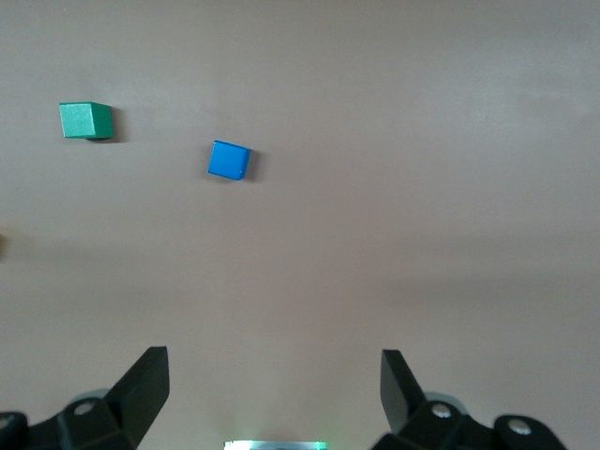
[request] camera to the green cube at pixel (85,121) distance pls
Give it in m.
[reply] 0.524 m.
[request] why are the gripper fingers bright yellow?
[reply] they aren't yellow, they're black.
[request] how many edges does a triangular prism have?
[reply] a triangular prism has nine edges.
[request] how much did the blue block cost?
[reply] can't tell from a photo
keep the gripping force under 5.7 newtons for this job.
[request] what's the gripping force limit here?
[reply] it's 5.7 newtons.
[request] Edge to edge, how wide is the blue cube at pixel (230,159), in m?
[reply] 0.056 m.
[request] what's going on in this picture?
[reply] a couple of small colored blocks sit on a plain greyish surface, with two black gripper fingers reaching in from the bottom.
